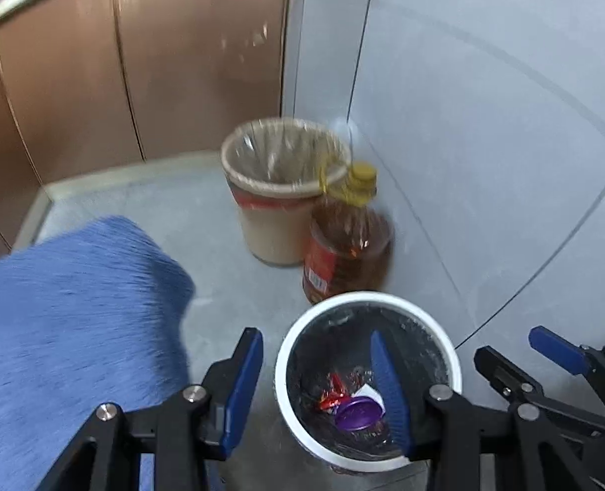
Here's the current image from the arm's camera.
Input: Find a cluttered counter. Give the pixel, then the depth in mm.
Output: I can't answer that: there isn't a cluttered counter in the photo.
Input: Check which of the spot at pixel column 116, row 277 and the spot at pixel column 300, row 247 is farther from the camera. Reply in plain English.
Output: The spot at pixel column 300, row 247 is the farther one.
Input: How far is the beige bin at column 280, row 198 away from the spot at pixel column 414, row 442? In mm, please. Reply in plain English.
Output: I'd say 522 millimeters.
Input: Where in the image do you see a purple plastic lid, and how far from the camera (in mm)?
Output: column 358, row 413, 466 millimeters
Input: I'd like the distance from the camera to the spot at pixel column 204, row 222. In mm, please. Reply in plain English.
Output: 860 millimeters from the camera.
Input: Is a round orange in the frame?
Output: No.
Input: Camera distance of the white trash bin at column 451, row 358? In mm, please. Reply in plain English.
Output: Its depth is about 371 millimeters.
